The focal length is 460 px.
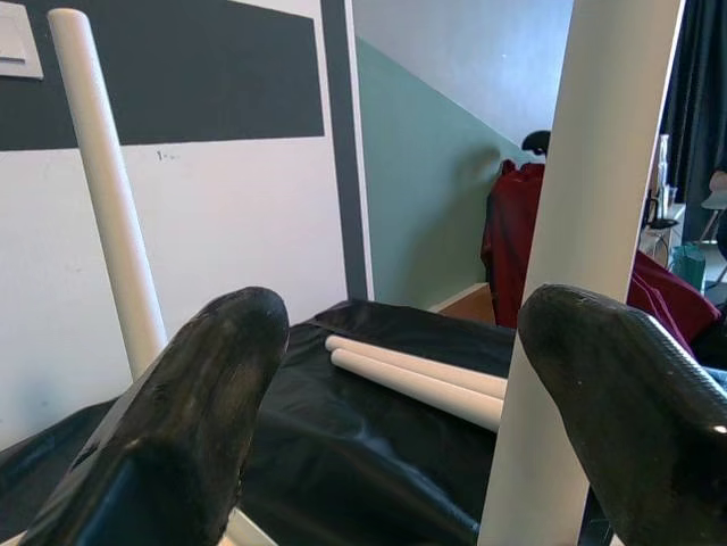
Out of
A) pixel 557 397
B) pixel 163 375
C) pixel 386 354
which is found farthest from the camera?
pixel 386 354

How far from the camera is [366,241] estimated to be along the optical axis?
1099 millimetres

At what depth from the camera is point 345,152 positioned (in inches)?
40.22

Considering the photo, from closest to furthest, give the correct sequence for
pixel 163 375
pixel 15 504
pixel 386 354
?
pixel 163 375 < pixel 15 504 < pixel 386 354

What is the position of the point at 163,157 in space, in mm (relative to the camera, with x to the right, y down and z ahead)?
(-325, -180, 718)

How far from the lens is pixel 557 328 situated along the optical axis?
8.9 centimetres

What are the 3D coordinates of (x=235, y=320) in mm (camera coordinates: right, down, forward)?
(-23, 8, 77)

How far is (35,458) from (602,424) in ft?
2.17

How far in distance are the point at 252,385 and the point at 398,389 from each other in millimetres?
587

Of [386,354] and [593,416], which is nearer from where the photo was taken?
[593,416]

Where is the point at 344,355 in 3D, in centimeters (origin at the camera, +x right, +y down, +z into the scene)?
(-4.0, 13.4, 74.1)

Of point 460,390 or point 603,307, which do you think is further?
point 460,390

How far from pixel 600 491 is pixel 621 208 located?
3.41 inches

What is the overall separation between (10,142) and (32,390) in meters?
0.31

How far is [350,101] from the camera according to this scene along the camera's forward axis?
1.02 meters

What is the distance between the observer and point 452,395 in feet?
1.88

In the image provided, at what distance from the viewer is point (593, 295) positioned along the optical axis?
0.09m

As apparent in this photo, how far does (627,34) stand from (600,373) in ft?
0.35

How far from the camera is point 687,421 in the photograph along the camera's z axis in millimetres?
58

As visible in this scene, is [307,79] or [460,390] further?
[307,79]

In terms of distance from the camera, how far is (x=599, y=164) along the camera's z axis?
0.434 feet

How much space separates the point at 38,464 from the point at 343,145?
2.541 feet

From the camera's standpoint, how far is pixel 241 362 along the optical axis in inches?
3.02
